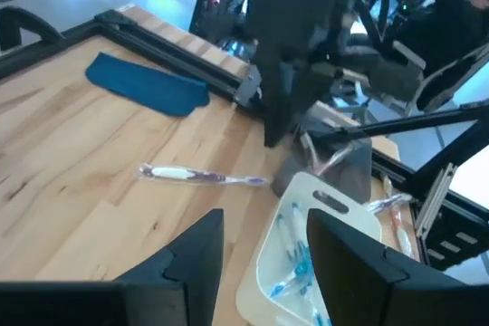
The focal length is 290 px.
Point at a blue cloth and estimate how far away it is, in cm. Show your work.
Location: (172, 94)
Endpoints: (86, 69), (207, 104)
Size in the image = sqrt((207 - 86)**2 + (104 - 69)**2) = 126 px
Real size ~ 21.4 cm
Depth = focal length * real size / size in the image = 290 * 21.4 / 126 = 49.3 cm
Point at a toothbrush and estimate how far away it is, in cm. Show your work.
Location: (167, 172)
Endpoints: (138, 169), (269, 182)
Size in the image = sqrt((269 - 138)**2 + (182 - 169)**2) = 132 px
Real size ~ 20.6 cm
Depth = focal length * real size / size in the image = 290 * 20.6 / 132 = 45.3 cm
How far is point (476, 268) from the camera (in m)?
1.952
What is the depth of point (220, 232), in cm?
8.8
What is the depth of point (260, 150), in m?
0.536
